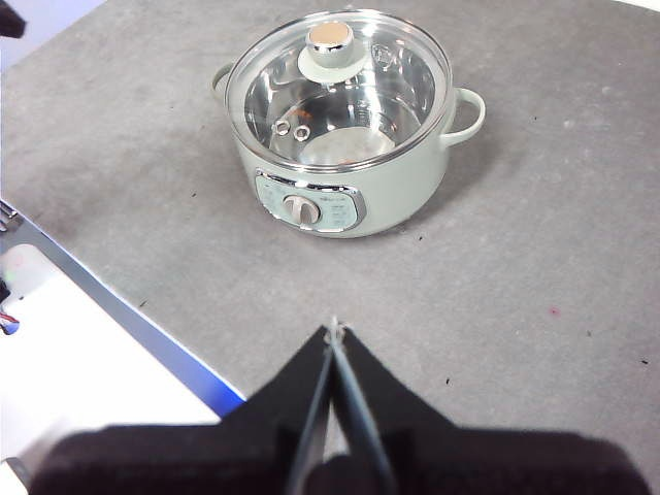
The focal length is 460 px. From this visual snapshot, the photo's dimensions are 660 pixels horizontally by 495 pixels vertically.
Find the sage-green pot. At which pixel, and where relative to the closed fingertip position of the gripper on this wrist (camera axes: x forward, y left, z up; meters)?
[352, 196], offset (0.318, -0.014, 0.074)

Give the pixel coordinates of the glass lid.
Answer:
[335, 87]

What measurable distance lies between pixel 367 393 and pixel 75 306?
542 millimetres

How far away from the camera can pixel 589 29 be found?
2.229 feet

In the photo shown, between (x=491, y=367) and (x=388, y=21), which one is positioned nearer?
(x=491, y=367)

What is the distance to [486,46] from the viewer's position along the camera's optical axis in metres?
0.686

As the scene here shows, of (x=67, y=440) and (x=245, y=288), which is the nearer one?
(x=67, y=440)

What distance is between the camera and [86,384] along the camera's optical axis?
1.596 feet

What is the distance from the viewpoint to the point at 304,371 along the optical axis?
99mm

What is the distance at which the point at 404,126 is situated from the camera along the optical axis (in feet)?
1.833

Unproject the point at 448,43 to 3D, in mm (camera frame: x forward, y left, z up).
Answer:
(699, -164, 303)

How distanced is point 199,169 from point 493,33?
476 mm

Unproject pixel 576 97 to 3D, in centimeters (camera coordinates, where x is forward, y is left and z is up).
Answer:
(61.7, -31.5, 19.7)

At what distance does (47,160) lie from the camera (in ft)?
2.187

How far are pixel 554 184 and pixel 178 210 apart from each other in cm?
46.3

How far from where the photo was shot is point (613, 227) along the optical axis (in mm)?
517

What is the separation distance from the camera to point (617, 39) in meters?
0.663

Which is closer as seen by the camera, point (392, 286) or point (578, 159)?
point (392, 286)

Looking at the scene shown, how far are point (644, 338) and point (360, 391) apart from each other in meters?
0.469
